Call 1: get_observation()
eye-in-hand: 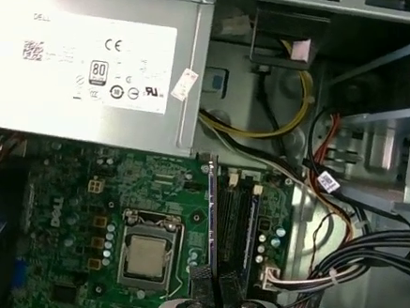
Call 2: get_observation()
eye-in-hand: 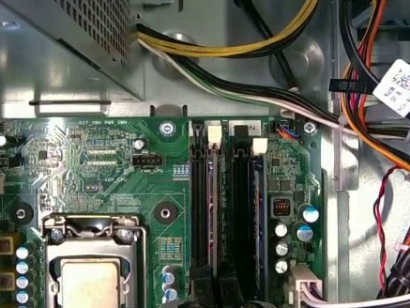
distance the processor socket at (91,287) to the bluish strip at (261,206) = 9cm.
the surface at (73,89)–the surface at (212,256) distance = 10cm.
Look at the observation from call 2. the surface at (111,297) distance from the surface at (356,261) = 13cm.
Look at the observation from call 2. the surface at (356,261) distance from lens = 21cm.
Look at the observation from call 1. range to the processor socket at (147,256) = 32cm.
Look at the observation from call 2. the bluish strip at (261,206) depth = 18cm.
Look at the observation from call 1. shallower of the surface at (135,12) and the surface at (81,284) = The surface at (135,12).
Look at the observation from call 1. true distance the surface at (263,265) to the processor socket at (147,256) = 10cm.
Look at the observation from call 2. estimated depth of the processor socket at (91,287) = 19cm.
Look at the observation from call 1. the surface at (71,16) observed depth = 18cm.
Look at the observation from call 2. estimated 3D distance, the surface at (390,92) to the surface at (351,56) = 2cm.
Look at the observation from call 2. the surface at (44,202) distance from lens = 19cm.
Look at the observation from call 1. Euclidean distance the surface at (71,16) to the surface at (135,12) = 3cm.
